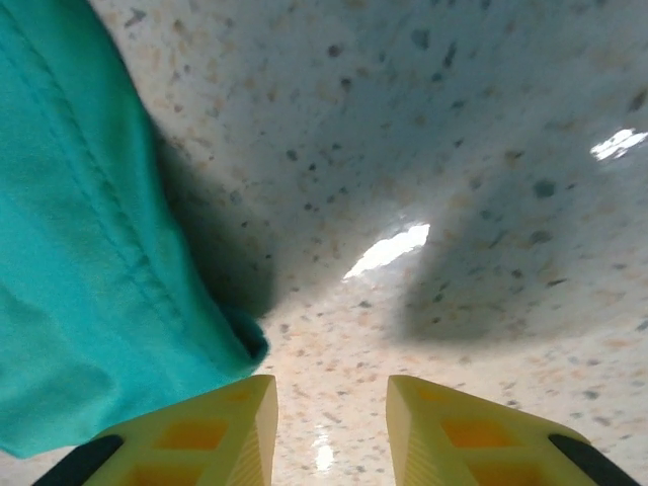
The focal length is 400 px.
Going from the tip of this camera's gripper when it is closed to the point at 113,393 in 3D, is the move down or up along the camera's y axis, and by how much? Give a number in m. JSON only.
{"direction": "down", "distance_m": 0.021}

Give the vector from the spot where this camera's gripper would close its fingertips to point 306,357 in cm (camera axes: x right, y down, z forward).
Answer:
(-0.7, -0.3, 2.2)

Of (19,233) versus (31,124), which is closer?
(31,124)

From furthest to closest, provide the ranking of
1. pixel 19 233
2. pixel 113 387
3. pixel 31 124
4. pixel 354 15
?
pixel 113 387, pixel 19 233, pixel 31 124, pixel 354 15

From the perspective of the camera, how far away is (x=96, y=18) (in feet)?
0.244

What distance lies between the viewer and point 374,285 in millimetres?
93

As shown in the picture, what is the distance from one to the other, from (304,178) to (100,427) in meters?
0.138

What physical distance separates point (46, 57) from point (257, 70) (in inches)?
1.65

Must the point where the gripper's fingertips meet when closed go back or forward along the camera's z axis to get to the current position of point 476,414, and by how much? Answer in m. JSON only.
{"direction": "back", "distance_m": 0.022}

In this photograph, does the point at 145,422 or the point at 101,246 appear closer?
the point at 145,422

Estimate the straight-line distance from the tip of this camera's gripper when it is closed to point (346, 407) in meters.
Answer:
0.034

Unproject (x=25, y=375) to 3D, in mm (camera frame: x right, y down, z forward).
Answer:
(-110, 47, 144)

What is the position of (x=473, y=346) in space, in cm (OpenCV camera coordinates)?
(3.6, 2.4, 9.6)

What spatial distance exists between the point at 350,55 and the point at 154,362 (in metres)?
0.097

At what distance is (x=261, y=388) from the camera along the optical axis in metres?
0.081

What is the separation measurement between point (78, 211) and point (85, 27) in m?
0.039

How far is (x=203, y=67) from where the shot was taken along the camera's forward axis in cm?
7.4

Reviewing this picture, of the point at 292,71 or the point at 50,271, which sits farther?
the point at 50,271

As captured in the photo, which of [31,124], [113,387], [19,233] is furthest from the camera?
[113,387]

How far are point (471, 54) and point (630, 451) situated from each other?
0.353 feet

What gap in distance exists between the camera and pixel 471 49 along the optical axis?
61mm

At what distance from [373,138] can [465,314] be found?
0.151 ft

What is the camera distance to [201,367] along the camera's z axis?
0.335 ft

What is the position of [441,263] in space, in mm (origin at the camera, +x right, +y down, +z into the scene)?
(25, 4, 85)

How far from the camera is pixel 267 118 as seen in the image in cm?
7.7

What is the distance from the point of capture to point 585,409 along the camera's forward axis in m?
0.097

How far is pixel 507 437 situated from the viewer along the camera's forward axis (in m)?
0.065
